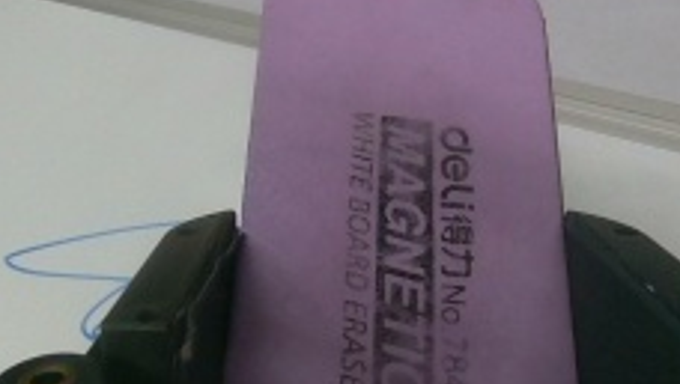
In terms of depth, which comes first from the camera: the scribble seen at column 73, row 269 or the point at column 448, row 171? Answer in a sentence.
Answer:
The point at column 448, row 171 is closer to the camera.
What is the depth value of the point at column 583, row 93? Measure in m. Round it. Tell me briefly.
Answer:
About 0.22 m.
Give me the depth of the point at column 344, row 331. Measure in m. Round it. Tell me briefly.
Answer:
Close to 0.09 m.
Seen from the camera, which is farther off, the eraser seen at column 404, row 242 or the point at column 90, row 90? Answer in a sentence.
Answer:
The point at column 90, row 90 sits farther back.
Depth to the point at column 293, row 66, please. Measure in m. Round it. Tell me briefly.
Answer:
0.11 m or so.
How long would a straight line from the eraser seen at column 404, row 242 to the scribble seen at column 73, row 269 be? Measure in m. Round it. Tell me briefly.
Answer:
Estimated: 0.17 m.
